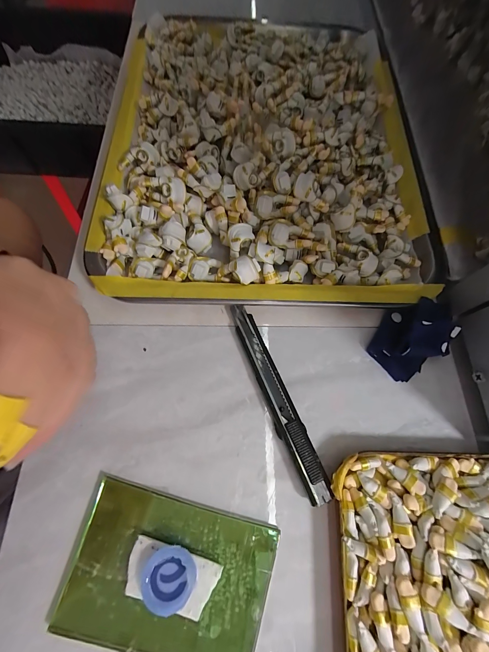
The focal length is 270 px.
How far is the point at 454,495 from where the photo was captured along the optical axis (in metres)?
0.145

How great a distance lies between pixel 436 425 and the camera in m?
0.178

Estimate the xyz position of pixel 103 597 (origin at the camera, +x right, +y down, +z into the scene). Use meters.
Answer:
(-0.072, 0.138, 0.137)

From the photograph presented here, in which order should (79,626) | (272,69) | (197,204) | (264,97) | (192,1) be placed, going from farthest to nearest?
(192,1) → (272,69) → (264,97) → (197,204) → (79,626)

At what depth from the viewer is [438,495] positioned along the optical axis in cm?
14.6

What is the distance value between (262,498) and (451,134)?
1.156 ft

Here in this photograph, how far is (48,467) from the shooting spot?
0.526 feet

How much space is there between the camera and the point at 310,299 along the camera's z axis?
0.605 ft

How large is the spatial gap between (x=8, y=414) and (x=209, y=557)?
4.98 inches

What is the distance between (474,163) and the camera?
0.784 feet

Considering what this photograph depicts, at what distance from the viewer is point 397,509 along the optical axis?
145 mm

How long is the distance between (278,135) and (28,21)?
3.644 ft

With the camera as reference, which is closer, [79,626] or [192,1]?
[79,626]

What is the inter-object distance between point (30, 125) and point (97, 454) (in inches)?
25.50

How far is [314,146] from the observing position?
21.8 centimetres

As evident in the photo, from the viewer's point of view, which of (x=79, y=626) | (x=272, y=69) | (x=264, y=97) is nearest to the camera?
(x=79, y=626)

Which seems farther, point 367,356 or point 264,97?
point 264,97

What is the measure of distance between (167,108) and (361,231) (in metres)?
0.198

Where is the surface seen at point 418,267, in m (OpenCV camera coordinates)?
(0.132, -0.045, 0.203)

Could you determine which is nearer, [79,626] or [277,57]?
[79,626]

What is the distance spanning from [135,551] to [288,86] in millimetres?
372

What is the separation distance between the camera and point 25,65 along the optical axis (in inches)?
25.96

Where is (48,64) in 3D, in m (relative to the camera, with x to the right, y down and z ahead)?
(-0.479, -0.640, 0.656)
